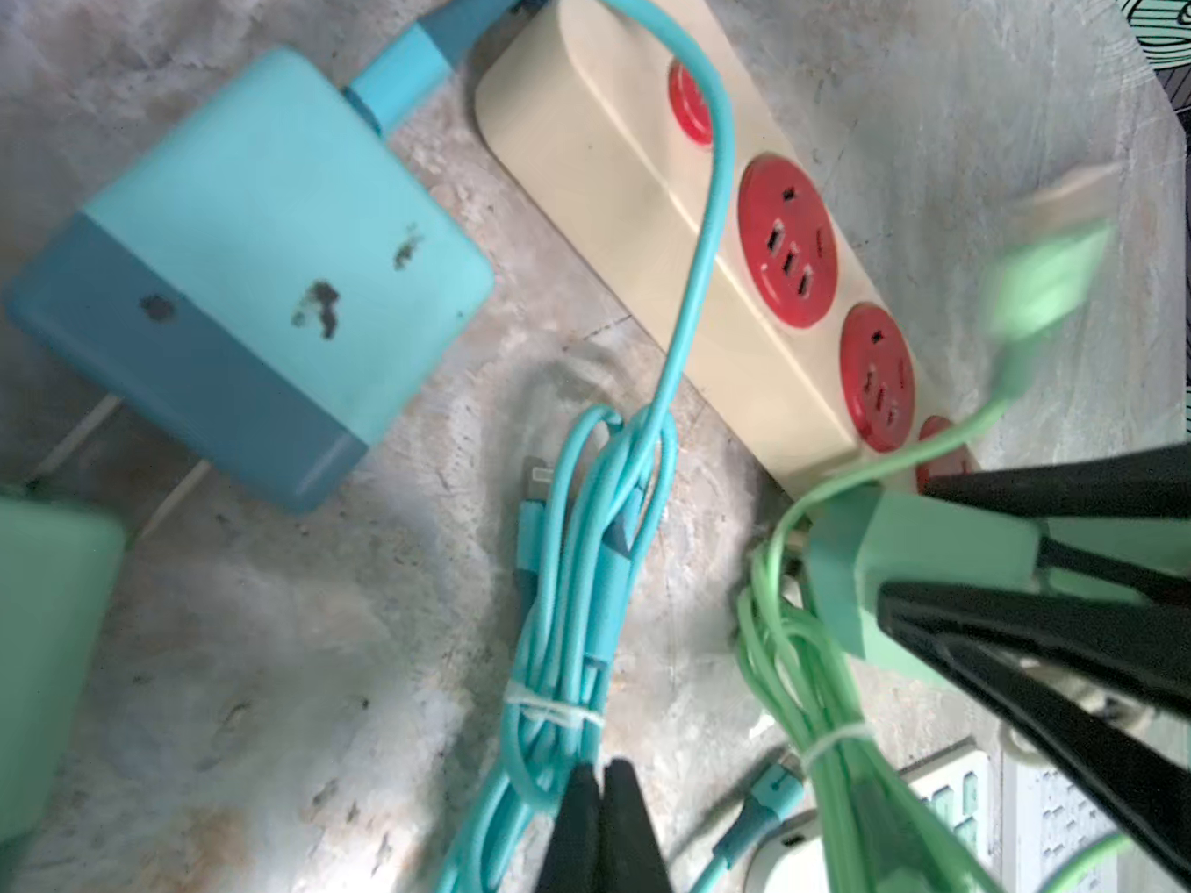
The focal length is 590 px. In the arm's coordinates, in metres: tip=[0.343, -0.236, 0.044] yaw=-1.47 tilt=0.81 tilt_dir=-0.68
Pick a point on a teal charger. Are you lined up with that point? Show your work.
Teal charger: pixel (258, 289)
Spot straight below the gripper: (533, 734)
Offset right in the image: about -0.049 m
Offset up in the image: about 0.068 m
Image right, in the arm's axes = (cos(yaw), sin(yaw)) = (cos(-1.47), sin(-1.47)) = (0.101, -0.995)
Image up, in the arm's axes = (-sin(yaw), cos(yaw)) = (0.995, 0.101)
Move = offset right * image right + offset up * image up = -0.049 * (0.101, -0.995) + 0.068 * (0.995, 0.101) = (0.063, 0.056) m
New position = tip + move = (0.343, -0.236) + (0.063, 0.056) = (0.406, -0.180) m
Distance to move = sqrt(0.063^2 + 0.056^2) = 0.084 m
Lined up (within 0.02 m)? 0.084 >= 0.02, so no
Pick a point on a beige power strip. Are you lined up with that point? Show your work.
Beige power strip: pixel (591, 121)
Spot straight below the gripper: (533, 734)
Offset right in the image: about 0.004 m
Offset up in the image: about 0.108 m
Image right, in the arm's axes = (cos(yaw), sin(yaw)) = (cos(-1.47), sin(-1.47)) = (0.101, -0.995)
Image up, in the arm's axes = (-sin(yaw), cos(yaw)) = (0.995, 0.101)
Move = offset right * image right + offset up * image up = 0.004 * (0.101, -0.995) + 0.108 * (0.995, 0.101) = (0.108, 0.007) m
New position = tip + move = (0.343, -0.236) + (0.108, 0.007) = (0.451, -0.229) m
Distance to move = sqrt(0.108^2 + 0.007^2) = 0.108 m
Lined up (within 0.02 m)? 0.108 >= 0.02, so no
